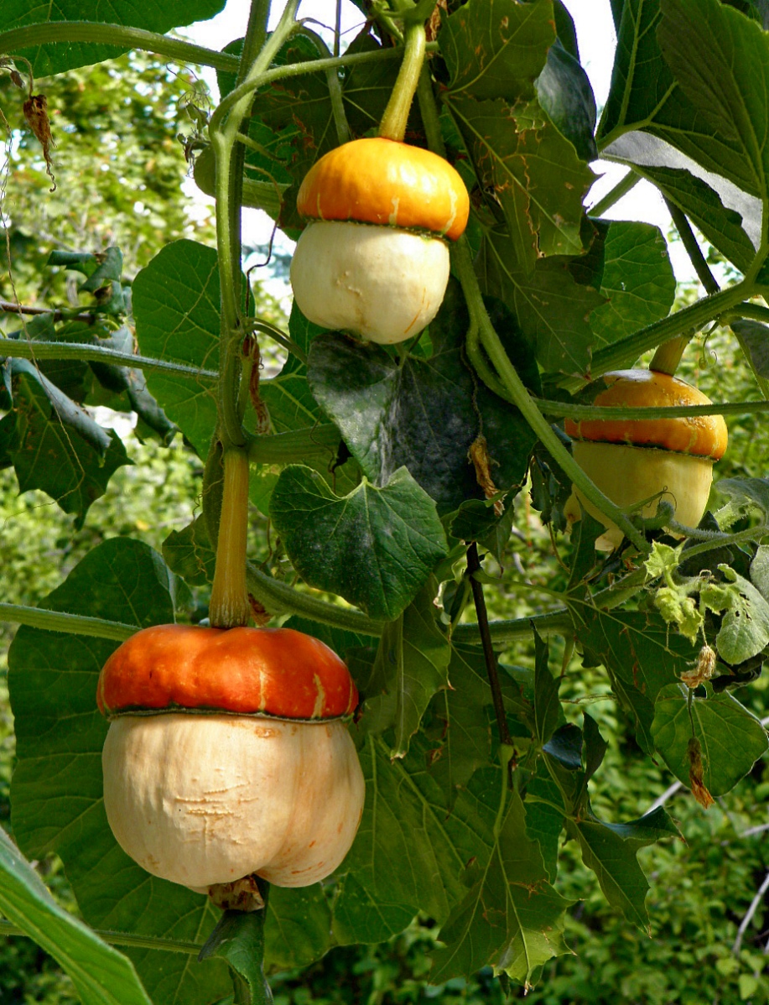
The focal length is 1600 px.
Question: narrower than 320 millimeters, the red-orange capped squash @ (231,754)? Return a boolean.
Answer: True

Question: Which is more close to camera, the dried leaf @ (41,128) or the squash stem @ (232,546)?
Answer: The squash stem.

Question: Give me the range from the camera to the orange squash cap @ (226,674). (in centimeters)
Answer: 72.9 centimeters.

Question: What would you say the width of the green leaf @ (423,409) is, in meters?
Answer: 0.116 meters.

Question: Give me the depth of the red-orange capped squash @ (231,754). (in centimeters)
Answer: 71.8 centimeters.

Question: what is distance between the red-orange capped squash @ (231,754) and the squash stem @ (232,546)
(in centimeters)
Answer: 11.8 centimeters.

